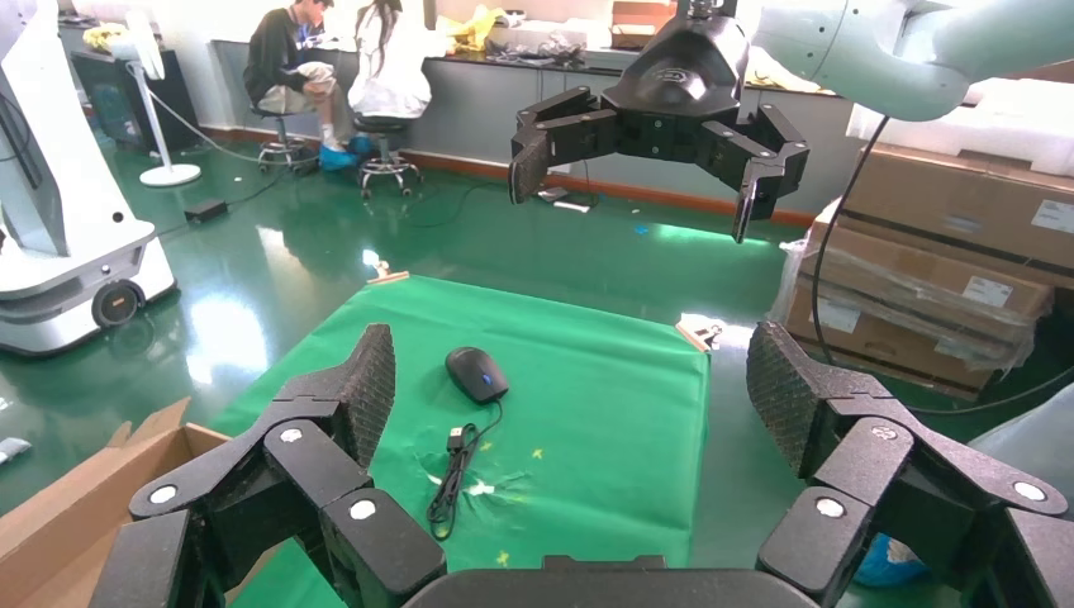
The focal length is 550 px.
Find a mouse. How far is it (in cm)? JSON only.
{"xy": [476, 375], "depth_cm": 73.2}
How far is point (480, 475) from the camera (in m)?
0.633
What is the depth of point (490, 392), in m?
0.726
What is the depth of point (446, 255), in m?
2.713
